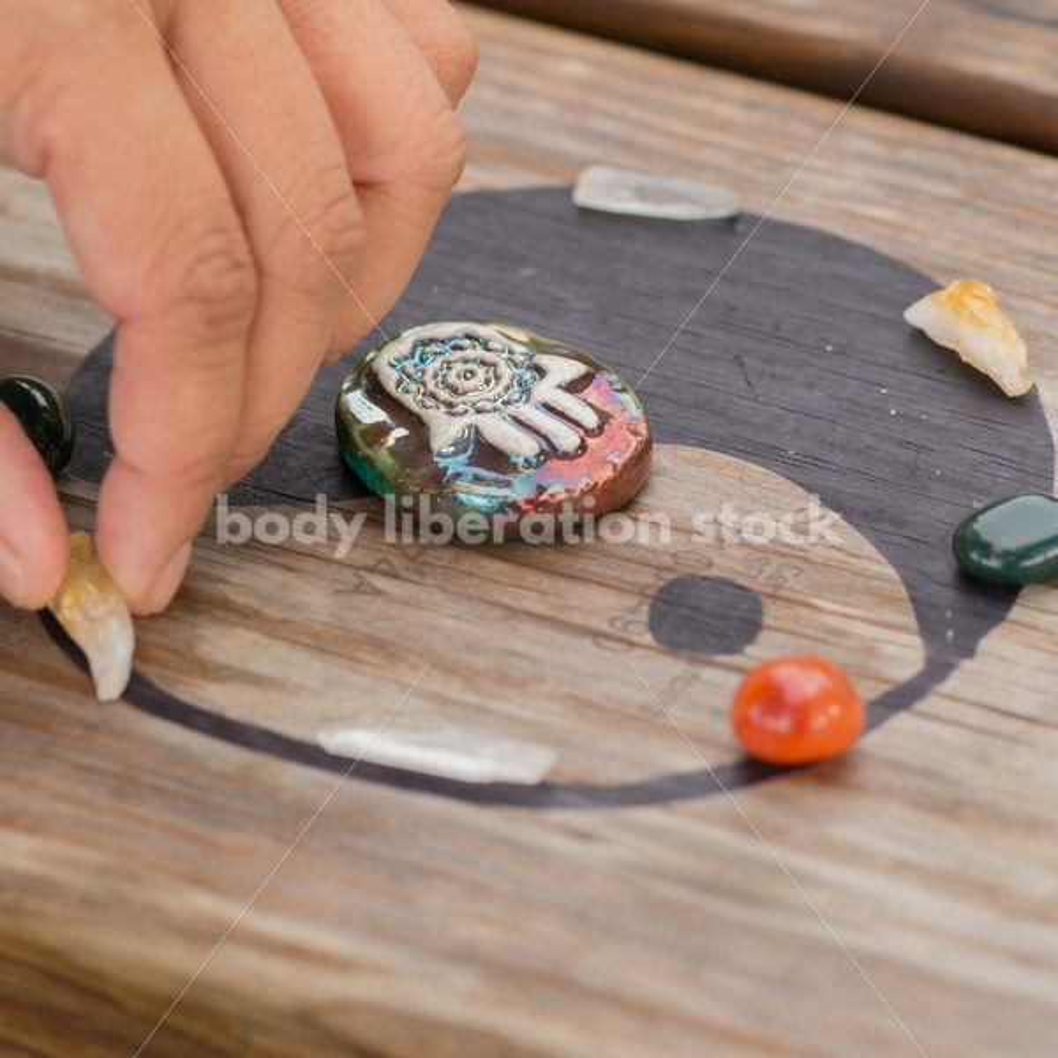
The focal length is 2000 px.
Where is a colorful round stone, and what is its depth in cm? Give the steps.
Pixel: (492, 425)
Opposite edges: (341, 404), (648, 450)
Apparent span = √((648 - 341)² + (450 - 404)²) = 310 px
Real span ≈ 4.5 cm
Distance from the camera = focal length · real span / apparent span = 2000 · 4.5 / 310 = 29.0 cm
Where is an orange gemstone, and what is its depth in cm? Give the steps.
Pixel: (797, 711)
Opposite edges: (732, 713), (864, 709)
Apparent span = √((864 - 732)² + (713 - 709)²) = 132 px
Real span ≈ 1.7 cm
Distance from the camera = focal length · real span / apparent span = 2000 · 1.7 / 132 = 25.8 cm
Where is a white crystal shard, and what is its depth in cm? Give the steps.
Pixel: (441, 752)
Opposite edges: (316, 736), (551, 764)
Apparent span = √((551 - 316)² + (764 - 736)²) = 237 px
Real span ≈ 3.0 cm
Distance from the camera = focal length · real span / apparent span = 2000 · 3.0 / 237 = 25.3 cm
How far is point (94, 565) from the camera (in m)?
0.268
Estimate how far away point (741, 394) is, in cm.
30.8
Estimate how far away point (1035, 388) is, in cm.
31.0
